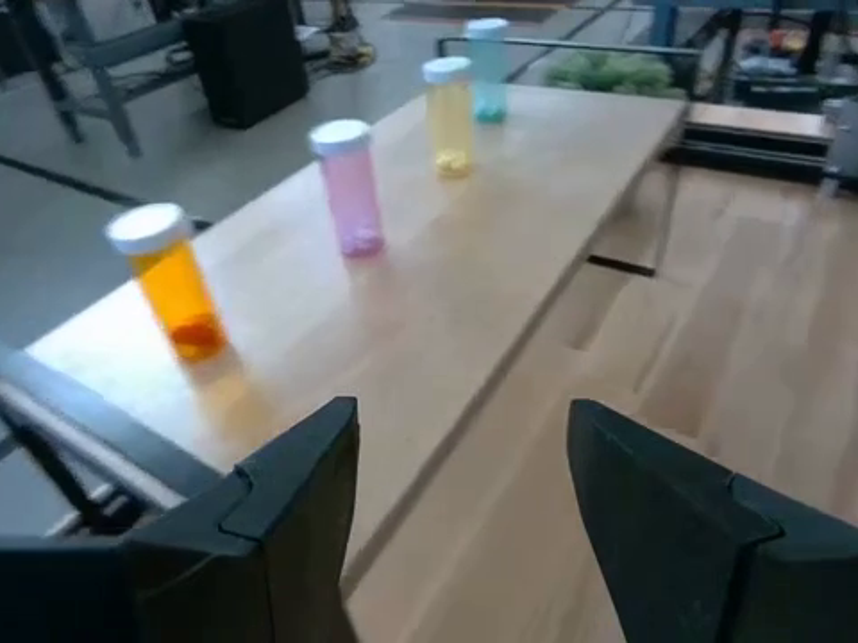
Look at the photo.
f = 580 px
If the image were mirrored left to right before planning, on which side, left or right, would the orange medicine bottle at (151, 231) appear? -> right
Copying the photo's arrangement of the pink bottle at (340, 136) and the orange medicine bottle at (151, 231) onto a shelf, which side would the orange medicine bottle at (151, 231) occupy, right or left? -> left
